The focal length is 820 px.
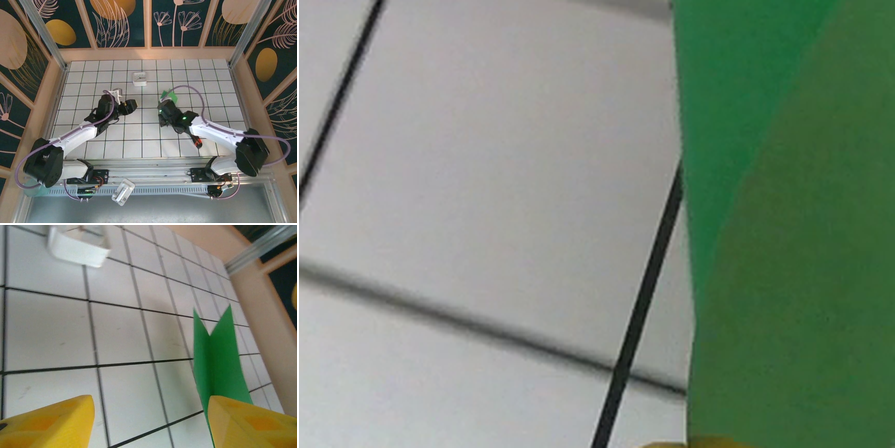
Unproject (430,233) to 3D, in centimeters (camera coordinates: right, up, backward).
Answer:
(-4.5, -0.2, -22.7)

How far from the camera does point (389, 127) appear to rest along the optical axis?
0.23 meters

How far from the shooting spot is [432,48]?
23.8cm

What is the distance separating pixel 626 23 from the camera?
23.3 cm

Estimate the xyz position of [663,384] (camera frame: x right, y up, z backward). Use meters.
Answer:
(0.018, -0.041, -0.212)

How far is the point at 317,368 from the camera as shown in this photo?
0.22 m

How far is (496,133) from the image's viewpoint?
0.756 feet

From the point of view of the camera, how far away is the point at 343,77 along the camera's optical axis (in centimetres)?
23.9

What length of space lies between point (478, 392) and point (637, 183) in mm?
69

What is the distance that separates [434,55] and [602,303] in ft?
0.28

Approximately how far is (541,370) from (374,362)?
0.145ft

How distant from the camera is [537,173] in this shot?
227 millimetres

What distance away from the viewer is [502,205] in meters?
0.23

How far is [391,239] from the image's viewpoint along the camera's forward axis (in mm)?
228

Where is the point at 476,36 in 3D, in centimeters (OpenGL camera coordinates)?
(-3.4, 5.4, -23.7)
